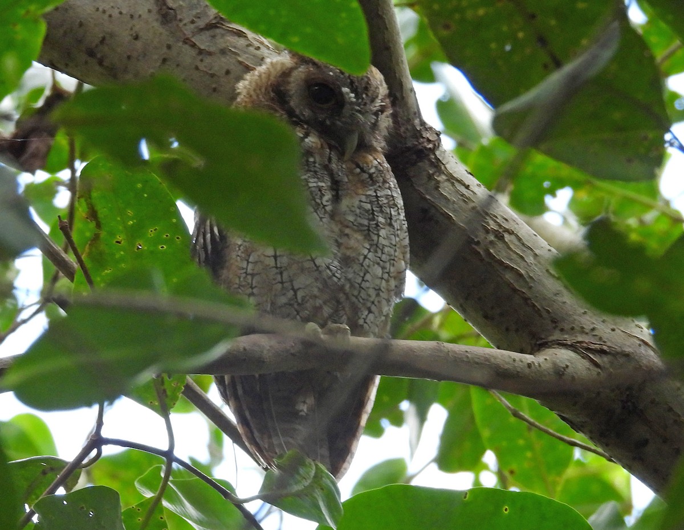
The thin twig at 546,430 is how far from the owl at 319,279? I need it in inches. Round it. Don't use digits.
six inches

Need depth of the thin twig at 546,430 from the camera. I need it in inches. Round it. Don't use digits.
twenty-one inches

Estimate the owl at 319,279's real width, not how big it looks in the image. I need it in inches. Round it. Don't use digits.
five inches

